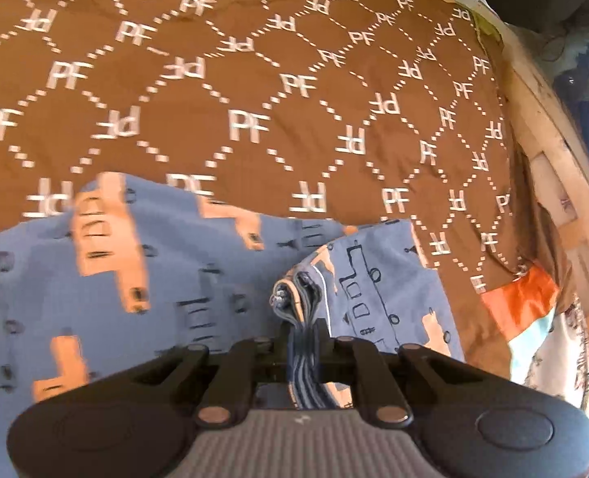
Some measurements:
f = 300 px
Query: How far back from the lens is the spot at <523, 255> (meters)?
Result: Roughly 0.337 m
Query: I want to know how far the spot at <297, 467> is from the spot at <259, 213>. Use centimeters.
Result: Roughly 18.5 cm
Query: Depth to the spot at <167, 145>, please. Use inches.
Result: Roughly 7.3 in
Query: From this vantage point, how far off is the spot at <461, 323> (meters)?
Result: Roughly 0.265 m
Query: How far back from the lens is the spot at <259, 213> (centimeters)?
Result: Roughly 21.8 cm
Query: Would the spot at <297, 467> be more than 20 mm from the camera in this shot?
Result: Yep
